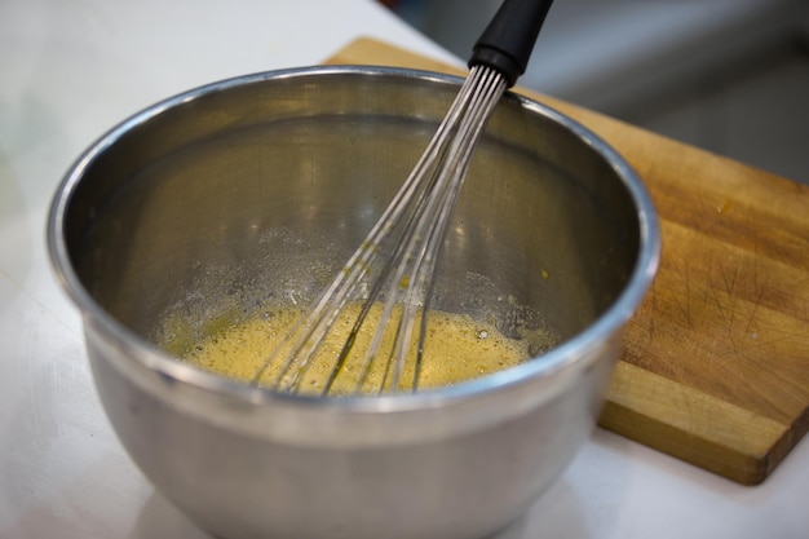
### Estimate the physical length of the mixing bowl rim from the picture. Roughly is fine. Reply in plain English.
20 centimeters.

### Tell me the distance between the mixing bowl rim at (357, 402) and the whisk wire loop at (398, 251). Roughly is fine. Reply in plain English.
~17 centimeters

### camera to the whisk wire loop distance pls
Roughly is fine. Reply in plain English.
Somewhere near 64 centimeters.

